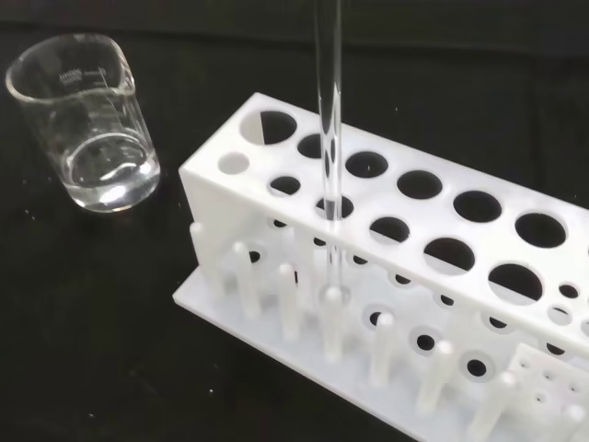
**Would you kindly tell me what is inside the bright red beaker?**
The beaker is colourless, not red.

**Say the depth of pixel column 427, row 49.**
0.482m.

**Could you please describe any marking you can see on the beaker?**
It has faint printed markings on its side, just below the rim.

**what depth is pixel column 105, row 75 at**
0.371m.

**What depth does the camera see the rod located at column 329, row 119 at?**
0.207m.

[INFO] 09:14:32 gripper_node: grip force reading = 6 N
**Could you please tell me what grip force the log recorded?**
The log recorded a grip force of 6 N.

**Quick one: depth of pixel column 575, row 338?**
0.214m.

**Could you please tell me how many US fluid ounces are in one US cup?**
8 fluid ounces

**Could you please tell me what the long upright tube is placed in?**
The tube is placed in one of the holes of the rack.

